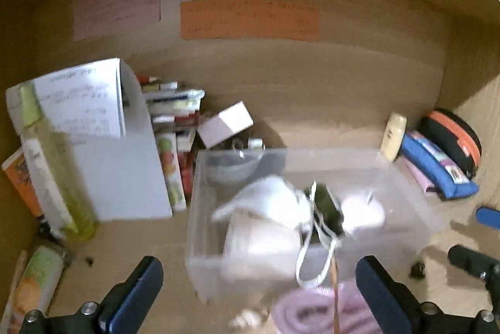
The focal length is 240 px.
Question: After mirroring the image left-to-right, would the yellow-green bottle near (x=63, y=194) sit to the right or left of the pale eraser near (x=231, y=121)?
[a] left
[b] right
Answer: b

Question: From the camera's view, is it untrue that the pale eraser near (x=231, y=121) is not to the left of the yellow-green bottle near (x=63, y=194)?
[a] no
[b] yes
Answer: a

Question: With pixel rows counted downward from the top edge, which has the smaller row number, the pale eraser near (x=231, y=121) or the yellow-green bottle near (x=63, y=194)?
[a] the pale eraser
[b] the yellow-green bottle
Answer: a

